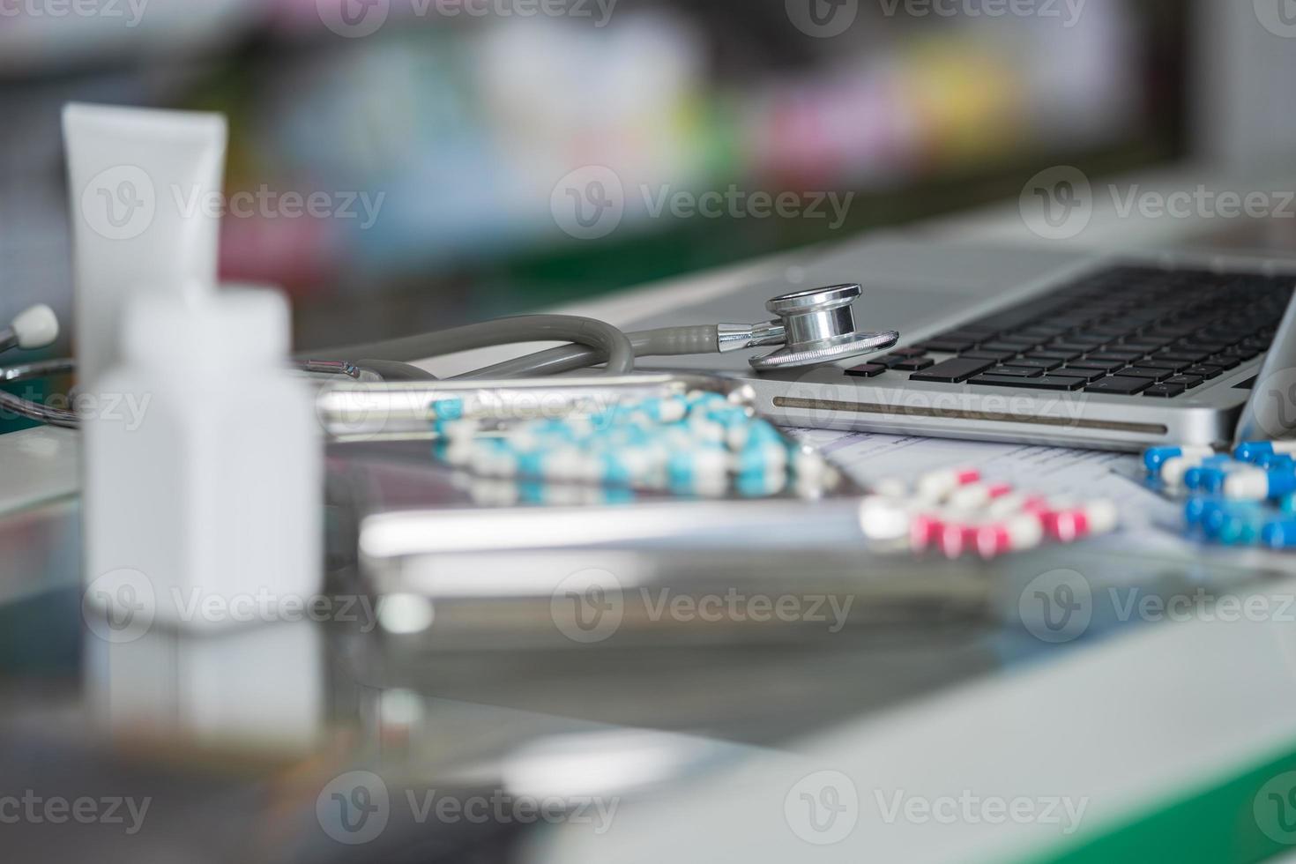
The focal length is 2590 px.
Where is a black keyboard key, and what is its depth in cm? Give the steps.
Pixel: (1028, 383)
Edges: (970, 381), (1083, 385)
Apparent size = √((1083 − 970)² + (385 − 381)²) = 113 px
True size ≈ 3.5 cm
Depth = focal length × true size ÷ apparent size = 2590 × 3.5 ÷ 113 = 80.2 cm
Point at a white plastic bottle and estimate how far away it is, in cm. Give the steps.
Pixel: (203, 471)
Edges: (192, 629), (212, 294)
Apparent size = √((212 − 192)² + (629 − 294)²) = 336 px
True size ≈ 7.7 cm
Depth = focal length × true size ÷ apparent size = 2590 × 7.7 ÷ 336 = 59.4 cm
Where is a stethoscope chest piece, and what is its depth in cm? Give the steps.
Pixel: (819, 329)
Edges: (749, 361), (898, 333)
Apparent size = √((898 − 749)² + (361 − 333)²) = 152 px
True size ≈ 4.6 cm
Depth = focal length × true size ÷ apparent size = 2590 × 4.6 ÷ 152 = 78.4 cm
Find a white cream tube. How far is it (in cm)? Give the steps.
Pixel: (139, 214)
Edges: (93, 383), (160, 110)
Apparent size = √((160 − 93)² + (383 − 110)²) = 281 px
True size ≈ 7.7 cm
Depth = focal length × true size ÷ apparent size = 2590 × 7.7 ÷ 281 = 71.0 cm
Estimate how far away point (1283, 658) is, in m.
0.609
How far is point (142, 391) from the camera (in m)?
0.589
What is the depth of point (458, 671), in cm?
59.0
